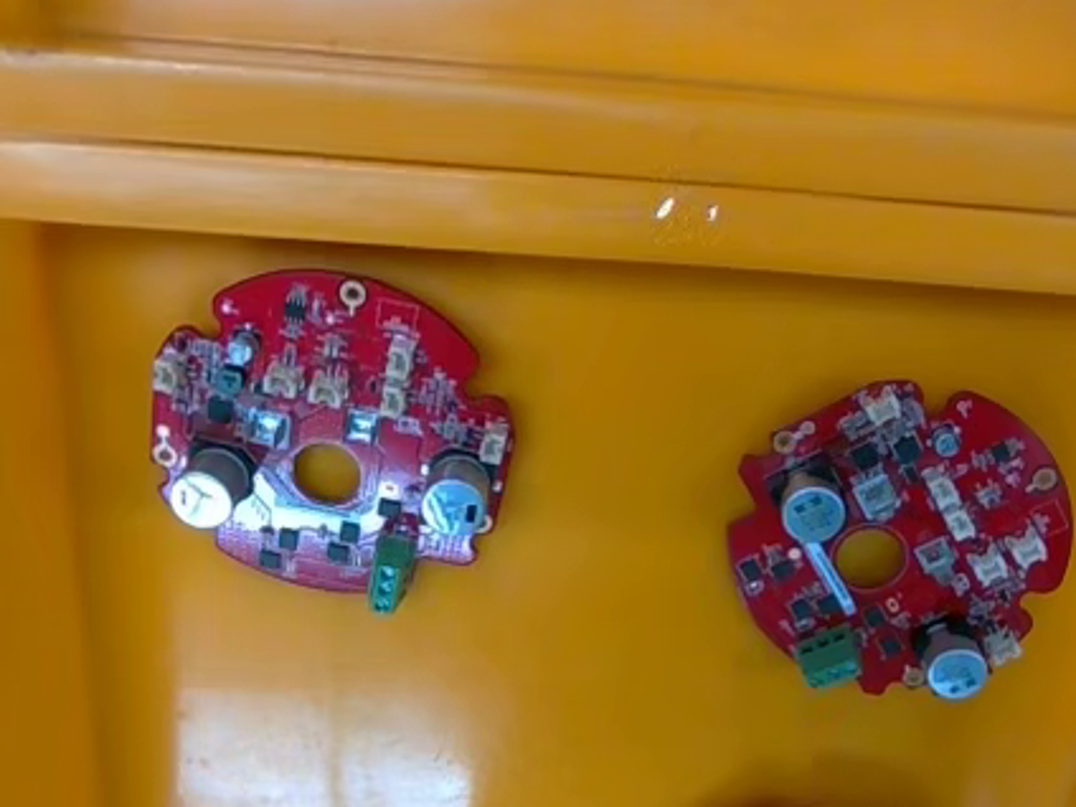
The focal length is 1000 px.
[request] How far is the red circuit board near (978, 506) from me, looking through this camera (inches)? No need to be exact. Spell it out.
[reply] ten inches
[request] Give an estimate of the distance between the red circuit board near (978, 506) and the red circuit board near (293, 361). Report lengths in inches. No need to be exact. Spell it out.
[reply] seven inches
